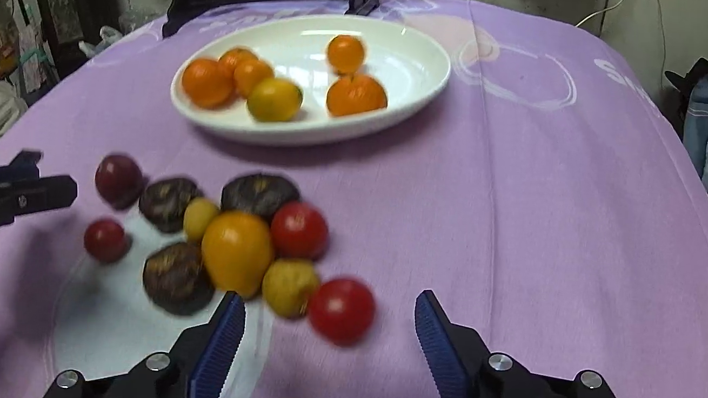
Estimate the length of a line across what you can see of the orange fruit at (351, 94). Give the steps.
True span ≈ 4.1 cm
Edges: (326, 99), (384, 89)
Span in pixels = √((384 − 326)² + (99 − 89)²) = 59 px
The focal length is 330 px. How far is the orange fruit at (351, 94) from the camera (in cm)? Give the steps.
Distance from the camera = focal length × true span ÷ span in pixels = 330 × 4.1 ÷ 59 = 22.9 cm
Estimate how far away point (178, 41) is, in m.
0.427
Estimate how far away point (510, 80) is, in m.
0.282
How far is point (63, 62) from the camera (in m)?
1.244
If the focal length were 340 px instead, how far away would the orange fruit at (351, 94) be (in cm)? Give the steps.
Distance from the camera = focal length × true span ÷ span in pixels = 340 × 4.1 ÷ 59 = 23.6 cm
